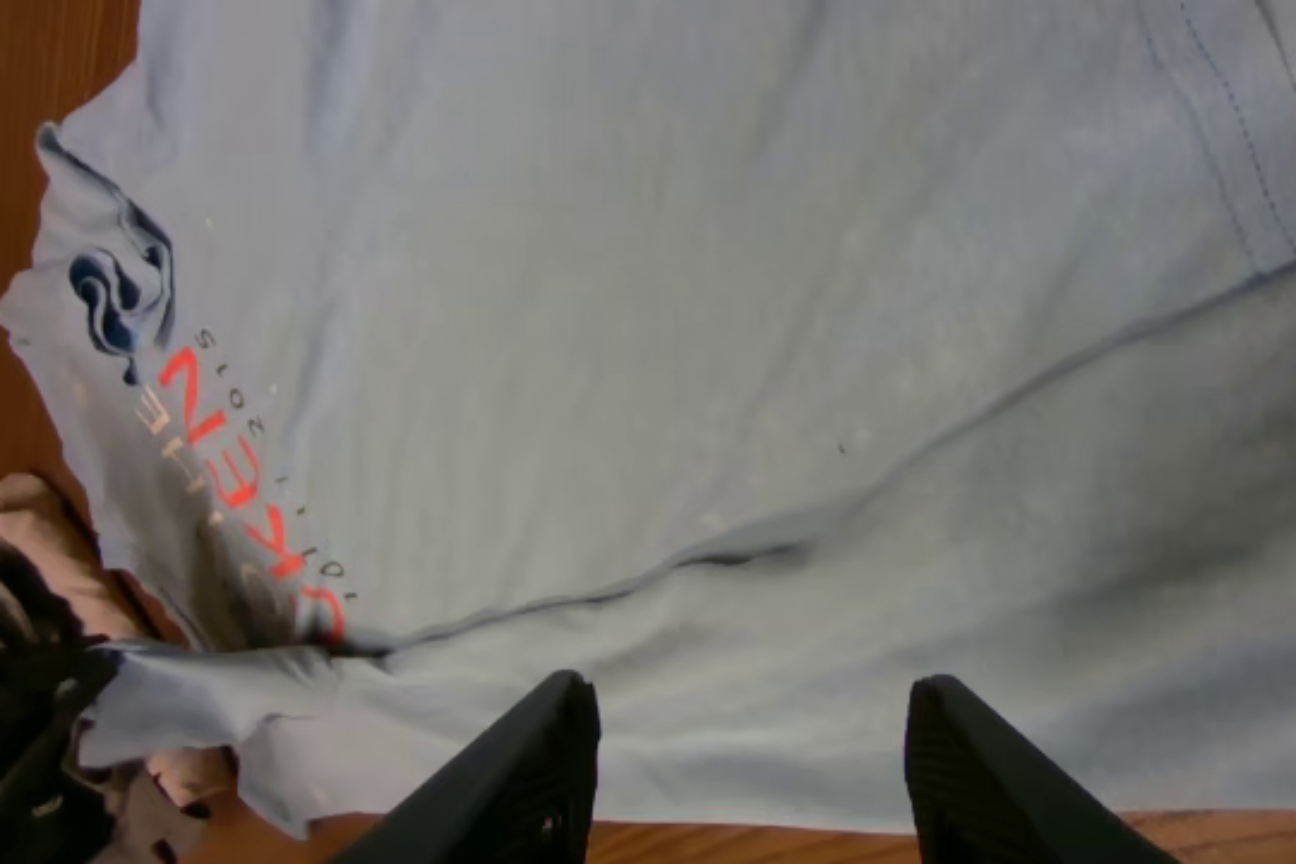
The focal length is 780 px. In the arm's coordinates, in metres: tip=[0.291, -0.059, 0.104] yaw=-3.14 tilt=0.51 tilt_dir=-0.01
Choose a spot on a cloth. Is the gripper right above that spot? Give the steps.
Cloth: pixel (764, 358)
Where the gripper would land: (987, 405)
Offset right in the picture ≈ -0.062 m
Offset up in the picture ≈ 0.000 m
Picture right, in the arm's axes = (cos(yaw), sin(yaw)) = (cos(-3.14), sin(-3.14)) = (-1.000, -0.002)
Picture up, in the arm's axes = (-sin(yaw), cos(yaw)) = (0.002, -1.000)
Move = offset right × picture right + offset up × picture up = -0.062 × (-1.000, -0.002) + 0.000 × (0.002, -1.000) = (0.062, 0.000) m
Goal = tip + move = (0.291, -0.059) + (0.062, 0.000) = (0.353, -0.059) m
Distance to move = √(0.062² + 0.000²) = 0.062 m
Lined up (within 0.02 m)? 0.062 ≥ 0.02, so no
